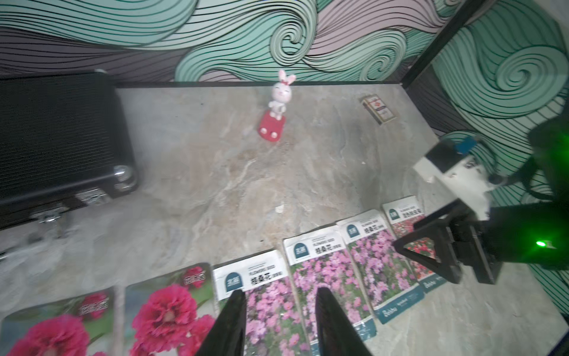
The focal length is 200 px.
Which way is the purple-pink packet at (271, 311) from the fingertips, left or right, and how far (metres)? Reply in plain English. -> Lining my fingers up with the purple-pink packet at (271, 311) takes a sideways move of 0.014 metres to the left.
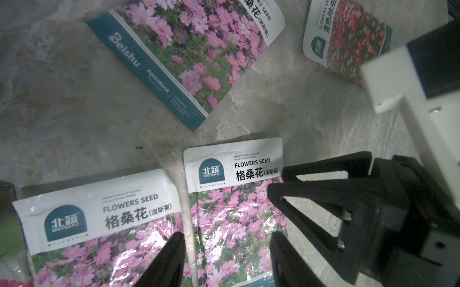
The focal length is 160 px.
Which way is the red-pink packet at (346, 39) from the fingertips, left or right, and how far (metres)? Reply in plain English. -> Lining my fingers up with the red-pink packet at (346, 39) takes a sideways move of 0.170 metres to the right.
